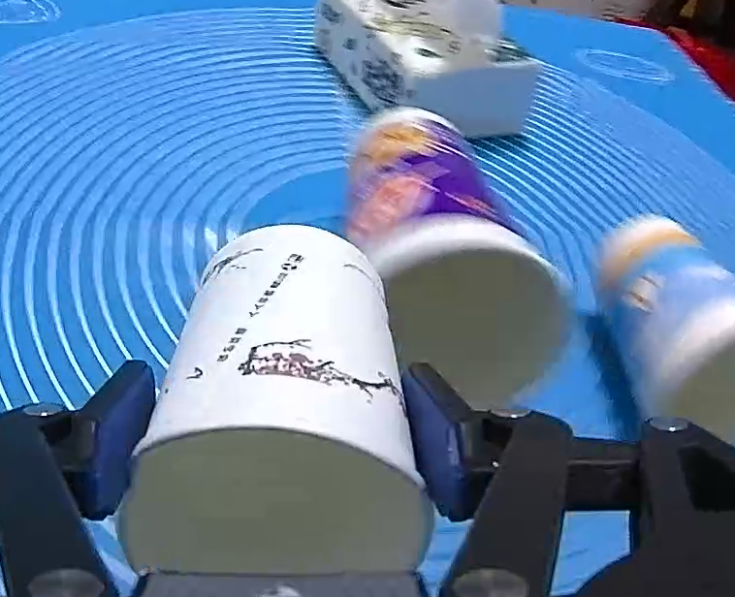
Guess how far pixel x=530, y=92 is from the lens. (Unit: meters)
Around 0.398 meters
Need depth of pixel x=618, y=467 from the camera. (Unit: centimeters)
Around 9.8 centimeters
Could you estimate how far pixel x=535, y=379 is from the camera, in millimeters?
Around 242 millimeters
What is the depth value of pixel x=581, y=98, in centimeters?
Around 47.9 centimeters
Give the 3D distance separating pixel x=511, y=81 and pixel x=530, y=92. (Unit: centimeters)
Around 1.9 centimeters
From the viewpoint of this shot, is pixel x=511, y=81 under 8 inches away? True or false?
False
